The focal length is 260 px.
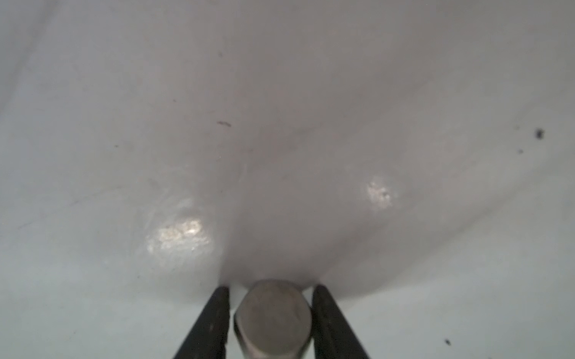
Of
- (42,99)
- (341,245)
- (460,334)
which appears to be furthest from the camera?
(460,334)

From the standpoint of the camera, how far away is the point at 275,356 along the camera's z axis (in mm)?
76

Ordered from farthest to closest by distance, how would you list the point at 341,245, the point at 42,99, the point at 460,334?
the point at 460,334
the point at 341,245
the point at 42,99

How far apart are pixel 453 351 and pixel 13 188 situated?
17.0cm

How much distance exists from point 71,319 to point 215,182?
8.1 centimetres

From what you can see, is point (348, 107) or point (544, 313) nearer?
point (348, 107)

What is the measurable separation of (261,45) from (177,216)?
0.184ft

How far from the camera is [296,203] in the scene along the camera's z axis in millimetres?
84

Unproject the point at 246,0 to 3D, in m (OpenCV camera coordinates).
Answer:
(-0.010, -0.041, 0.060)

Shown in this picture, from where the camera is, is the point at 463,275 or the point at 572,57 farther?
the point at 463,275

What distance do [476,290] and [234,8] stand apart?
0.121m

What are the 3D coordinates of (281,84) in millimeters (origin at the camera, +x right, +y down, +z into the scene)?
(-2, -24, 69)

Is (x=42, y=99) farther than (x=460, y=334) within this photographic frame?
No

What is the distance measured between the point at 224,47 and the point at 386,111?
4.8 cm

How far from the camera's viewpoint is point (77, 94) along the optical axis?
65 millimetres

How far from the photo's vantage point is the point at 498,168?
0.272 feet

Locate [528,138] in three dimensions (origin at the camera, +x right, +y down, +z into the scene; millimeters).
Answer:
(70, -12, 79)

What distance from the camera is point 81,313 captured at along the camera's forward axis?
0.318ft

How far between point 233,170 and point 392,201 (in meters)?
0.052

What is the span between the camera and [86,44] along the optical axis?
6.0cm

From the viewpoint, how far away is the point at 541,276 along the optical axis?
102 millimetres

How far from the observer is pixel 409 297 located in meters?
0.103

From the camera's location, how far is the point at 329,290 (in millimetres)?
100
